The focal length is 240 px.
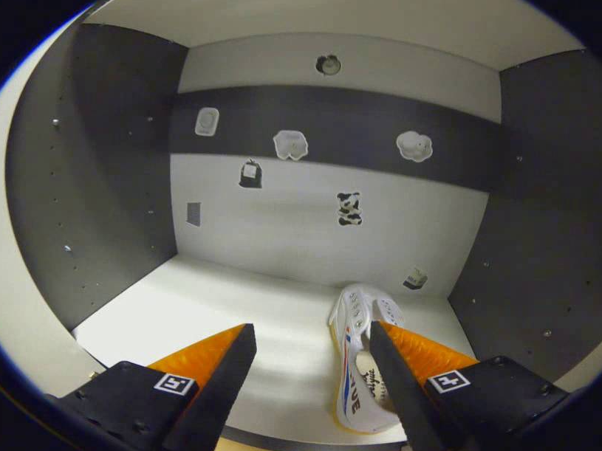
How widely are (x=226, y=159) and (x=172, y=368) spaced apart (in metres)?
0.32

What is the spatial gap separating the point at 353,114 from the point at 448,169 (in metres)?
0.16

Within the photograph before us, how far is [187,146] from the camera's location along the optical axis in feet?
1.10

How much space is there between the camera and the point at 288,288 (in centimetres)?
36.4

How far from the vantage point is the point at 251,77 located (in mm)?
278

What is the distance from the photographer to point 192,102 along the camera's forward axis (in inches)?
11.94

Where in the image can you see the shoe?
[354, 335]

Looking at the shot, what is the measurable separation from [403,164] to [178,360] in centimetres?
32.9

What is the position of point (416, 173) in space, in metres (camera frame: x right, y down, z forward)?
(0.156, -0.080, 0.287)

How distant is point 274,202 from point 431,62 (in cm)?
34.3

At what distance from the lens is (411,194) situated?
29.9 centimetres

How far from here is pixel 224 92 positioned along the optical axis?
11.49 inches

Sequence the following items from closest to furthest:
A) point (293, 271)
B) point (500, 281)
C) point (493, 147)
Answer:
point (500, 281) → point (493, 147) → point (293, 271)

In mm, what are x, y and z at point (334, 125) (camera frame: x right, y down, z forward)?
(43, -151, 287)

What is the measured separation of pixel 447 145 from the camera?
261 millimetres

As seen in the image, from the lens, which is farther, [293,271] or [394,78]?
[293,271]

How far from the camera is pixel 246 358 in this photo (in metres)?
0.12

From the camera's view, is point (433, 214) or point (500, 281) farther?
point (433, 214)
